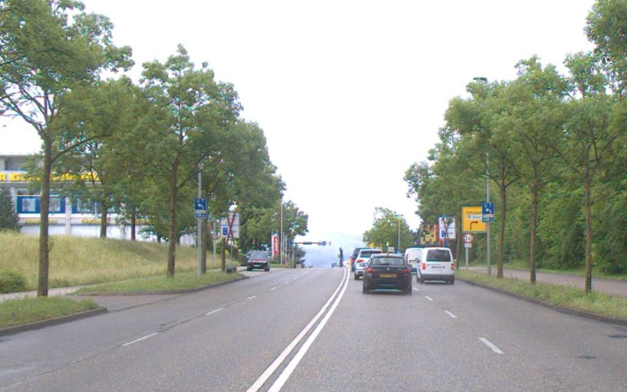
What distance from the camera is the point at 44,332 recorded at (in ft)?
72.1

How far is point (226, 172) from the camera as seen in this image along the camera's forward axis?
56.0 meters

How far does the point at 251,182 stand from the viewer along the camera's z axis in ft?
193

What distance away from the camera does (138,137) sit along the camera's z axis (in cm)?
4624

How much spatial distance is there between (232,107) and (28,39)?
29390 mm

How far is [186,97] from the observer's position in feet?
153

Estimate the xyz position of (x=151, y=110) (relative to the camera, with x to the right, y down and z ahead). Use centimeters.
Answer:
(-725, -365, 4701)

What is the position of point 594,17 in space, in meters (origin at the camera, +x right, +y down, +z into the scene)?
(5.19, -3.14, 18.54)

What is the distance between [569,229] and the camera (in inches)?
2629

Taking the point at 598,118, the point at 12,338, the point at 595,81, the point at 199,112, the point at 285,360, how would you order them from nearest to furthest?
the point at 285,360, the point at 12,338, the point at 598,118, the point at 595,81, the point at 199,112

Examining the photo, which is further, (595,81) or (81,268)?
(81,268)

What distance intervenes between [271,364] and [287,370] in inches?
40.7

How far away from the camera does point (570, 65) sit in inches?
1208

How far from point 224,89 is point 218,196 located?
13888 millimetres

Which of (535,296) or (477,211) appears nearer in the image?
(535,296)

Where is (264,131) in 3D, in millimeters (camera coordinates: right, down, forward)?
(-2265, -2832, 47958)

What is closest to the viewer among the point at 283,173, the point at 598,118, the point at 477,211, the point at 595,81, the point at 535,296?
the point at 598,118

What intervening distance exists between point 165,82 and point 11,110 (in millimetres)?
21055

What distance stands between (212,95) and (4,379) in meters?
35.3

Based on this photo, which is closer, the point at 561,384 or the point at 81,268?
the point at 561,384

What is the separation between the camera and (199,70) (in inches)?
1921

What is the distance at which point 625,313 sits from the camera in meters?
23.1

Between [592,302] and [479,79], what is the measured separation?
918 inches
